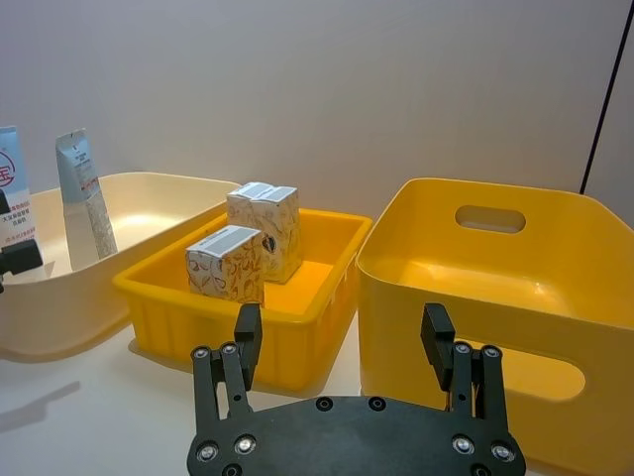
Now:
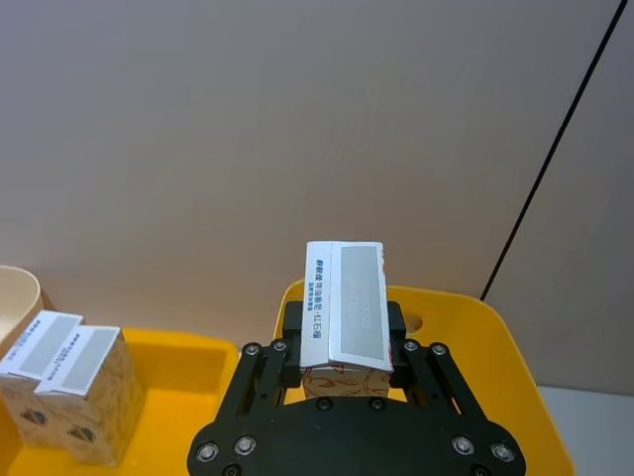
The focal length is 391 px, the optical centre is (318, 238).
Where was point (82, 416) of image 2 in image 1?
[272, 223]
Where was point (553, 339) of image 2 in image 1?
out of view
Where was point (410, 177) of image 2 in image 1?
[504, 81]
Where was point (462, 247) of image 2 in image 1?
[554, 141]
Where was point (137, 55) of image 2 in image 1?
[327, 21]
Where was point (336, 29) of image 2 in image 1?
out of view
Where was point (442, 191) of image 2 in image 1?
[531, 91]
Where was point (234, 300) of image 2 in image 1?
[370, 204]
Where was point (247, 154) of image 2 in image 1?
[387, 78]
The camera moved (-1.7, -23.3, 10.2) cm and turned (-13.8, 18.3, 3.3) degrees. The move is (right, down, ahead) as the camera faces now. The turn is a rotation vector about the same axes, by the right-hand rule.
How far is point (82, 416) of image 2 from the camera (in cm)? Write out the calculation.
Same point in image 1: (272, 223)
Lens distortion: small
With the camera's turn undone = (272, 223) rotated by (13.8, -18.3, -3.3) degrees = (126, 126)
Disparity in y = 126 - 416 = -290 px
Pixels from centre = 126 - 238 = -112 px
Depth = (focal length × move down - pixels from centre × move ahead) / disparity = (391 × (-23.3) - (-112) × 10.2) / (-290) = (-9110.3 - (-1142.4)) / (-290) = -7967.9 / (-290) = 27.5 cm
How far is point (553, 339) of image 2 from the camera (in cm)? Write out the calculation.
Same point in image 1: out of view, so can't triangulate
Estimated depth ≈ 39.9 cm
